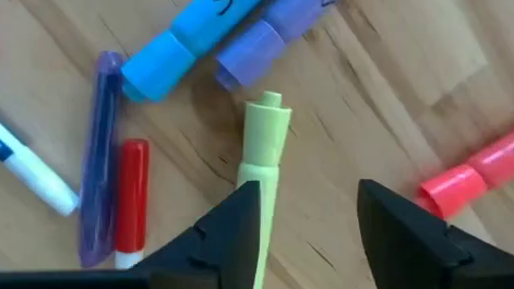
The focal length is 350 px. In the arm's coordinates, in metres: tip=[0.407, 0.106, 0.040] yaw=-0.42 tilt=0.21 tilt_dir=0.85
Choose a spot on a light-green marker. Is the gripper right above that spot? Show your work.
Light-green marker: at (266, 125)
Spot straight below the gripper: (297, 158)
Error right in the image ≈ -0.014 m
Error up in the image ≈ 0.017 m
Image right, in the arm's axes = (cos(yaw), sin(yaw)) = (cos(-0.42), sin(-0.42)) = (0.913, -0.408)
Image up, in the arm's axes = (-sin(yaw), cos(yaw)) = (0.408, 0.913)
Move = error right · image right + error up · image up = -0.014 · (0.913, -0.408) + 0.017 · (0.408, 0.913) = (-0.006, 0.021) m
New position = tip + move = (0.407, 0.106) + (-0.006, 0.021) = (0.401, 0.127) m
Distance to move = √((-0.006)² + 0.021²) = 0.022 m
Lined up (within 0.02 m)? 0.022 ≥ 0.02, so no
